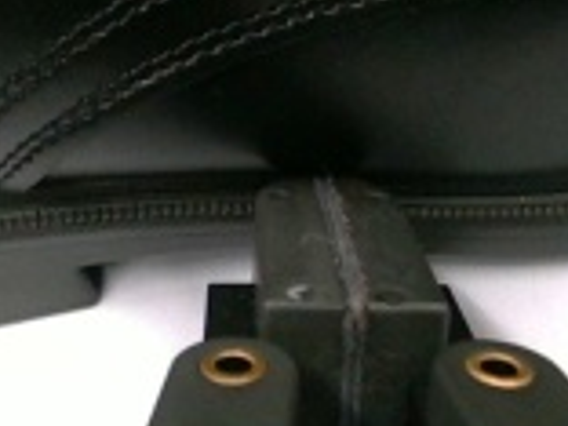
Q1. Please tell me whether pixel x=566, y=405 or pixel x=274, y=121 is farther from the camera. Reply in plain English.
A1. Pixel x=274, y=121 is the farther one.

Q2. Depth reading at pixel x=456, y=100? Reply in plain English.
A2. Roughly 11.5 cm.

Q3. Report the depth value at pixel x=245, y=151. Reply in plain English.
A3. Maybe 9.6 cm.

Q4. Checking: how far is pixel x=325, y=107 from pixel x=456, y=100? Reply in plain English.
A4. I'd say 2.2 cm.

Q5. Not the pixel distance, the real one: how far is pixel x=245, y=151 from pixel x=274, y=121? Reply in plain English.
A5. 0.5 cm

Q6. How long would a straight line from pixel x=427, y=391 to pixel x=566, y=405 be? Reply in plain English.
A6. Roughly 1.1 cm in a straight line.

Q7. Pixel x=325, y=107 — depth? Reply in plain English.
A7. Depth: 10.4 cm.

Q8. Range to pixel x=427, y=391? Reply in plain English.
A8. 7.1 cm from the camera.

